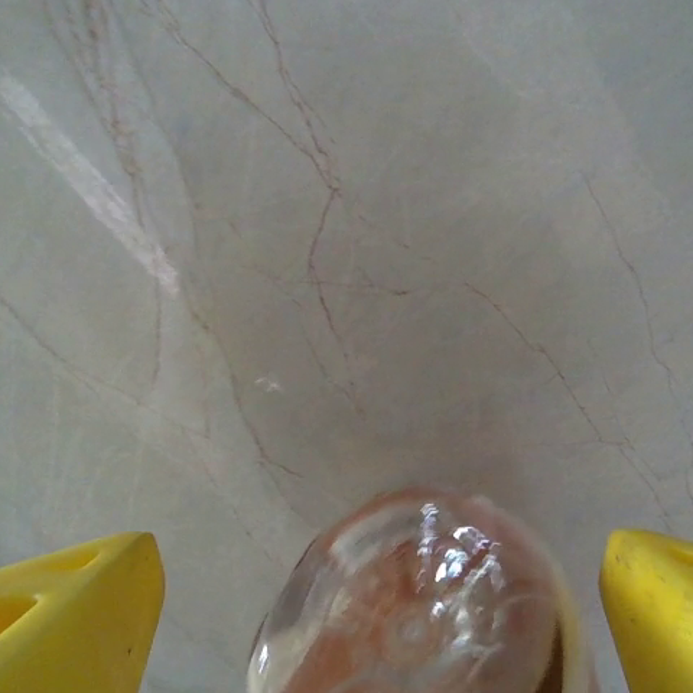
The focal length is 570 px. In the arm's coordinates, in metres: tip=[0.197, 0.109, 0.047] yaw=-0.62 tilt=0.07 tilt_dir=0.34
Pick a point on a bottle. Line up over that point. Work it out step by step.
Bottle: at (428, 592)
Spot straight below the gripper: (376, 508)
Gap right in the picture ≈ 0.008 m
Gap up in the picture ≈ -0.008 m
Picture right, in the arm's axes = (cos(yaw), sin(yaw)) = (cos(-0.62), sin(-0.62)) = (0.814, -0.581)
Picture up, in the arm's axes = (-sin(yaw), cos(yaw)) = (0.581, 0.814)
Move = gap right × picture right + gap up × picture up = 0.008 × (0.814, -0.581) + (-0.008) × (0.581, 0.814) = (0.002, -0.011) m
New position = tip + move = (0.197, 0.109) + (0.002, -0.011) = (0.199, 0.098) m
Distance to move = √(0.002² + (-0.011)²) = 0.011 m
Lined up before the move (within 0.02 m)? 0.011 < 0.02, so yes
